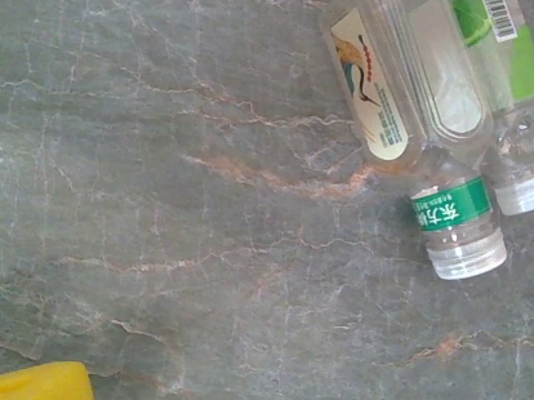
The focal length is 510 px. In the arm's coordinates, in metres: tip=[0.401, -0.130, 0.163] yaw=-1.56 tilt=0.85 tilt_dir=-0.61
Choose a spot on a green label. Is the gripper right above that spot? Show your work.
Green label: at (499, 45)
Spot straight below the gripper: (150, 328)
Gap right in the picture ≈ 0.163 m
Gap up in the picture ≈ 0.147 m
Picture right, in the arm's axes = (cos(yaw), sin(yaw)) = (cos(-1.56), sin(-1.56)) = (0.011, -1.000)
Picture up, in the arm's axes = (-sin(yaw), cos(yaw)) = (1.000, 0.011)
Move = gap right × picture right + gap up × picture up = 0.163 × (0.011, -1.000) + 0.147 × (1.000, 0.011) = (0.149, -0.161) m
New position = tip + move = (0.401, -0.130) + (0.149, -0.161) = (0.550, -0.291) m
Distance to move = √(0.149² + (-0.161)²) = 0.219 m
Lined up (within 0.02 m)? 0.219 ≥ 0.02, so no
